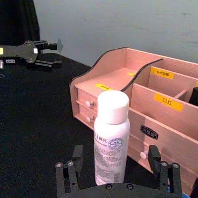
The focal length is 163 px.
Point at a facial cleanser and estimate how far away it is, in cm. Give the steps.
Location: (111, 138)
Endpoints: (93, 137), (129, 137)
Apparent size = 129 - 93 = 36 px
Actual size ≈ 4.2 cm
Distance from the camera = focal length * actual size / apparent size = 163 * 4.2 / 36 = 19.0 cm
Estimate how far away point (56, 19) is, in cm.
77.3
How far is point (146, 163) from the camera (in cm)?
26.9
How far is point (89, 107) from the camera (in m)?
0.335
